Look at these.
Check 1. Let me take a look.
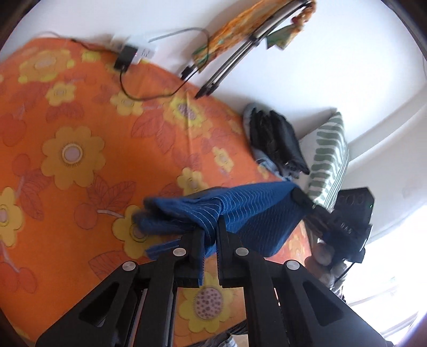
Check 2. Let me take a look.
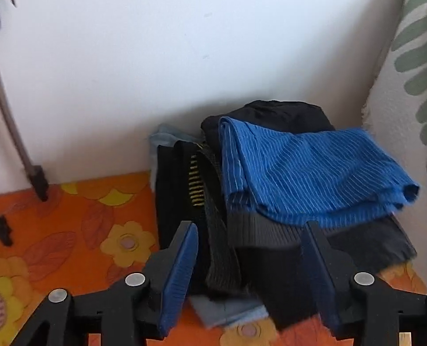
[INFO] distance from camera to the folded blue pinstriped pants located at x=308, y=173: 257 mm.
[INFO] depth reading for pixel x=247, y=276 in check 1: 63 mm.
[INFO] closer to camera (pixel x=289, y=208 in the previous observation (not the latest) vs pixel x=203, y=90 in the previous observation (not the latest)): Pixel x=289, y=208 in the previous observation (not the latest).
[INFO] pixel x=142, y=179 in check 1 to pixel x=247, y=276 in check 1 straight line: 204 mm.
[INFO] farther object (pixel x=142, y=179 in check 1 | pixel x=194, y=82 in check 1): Pixel x=194, y=82 in check 1.
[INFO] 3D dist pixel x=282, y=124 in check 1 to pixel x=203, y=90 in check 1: 311 mm.
